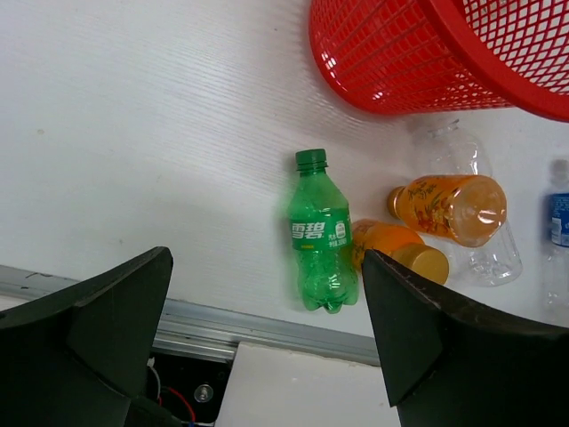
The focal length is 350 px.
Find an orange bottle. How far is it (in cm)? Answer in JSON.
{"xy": [459, 208], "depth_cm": 28.8}
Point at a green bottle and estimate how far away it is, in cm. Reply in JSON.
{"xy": [318, 213], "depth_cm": 32.2}
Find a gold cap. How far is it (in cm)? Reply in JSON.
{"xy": [423, 260], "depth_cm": 28.4}
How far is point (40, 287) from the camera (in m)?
0.33
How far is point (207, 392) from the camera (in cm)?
37.2
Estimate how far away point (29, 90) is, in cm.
30.7
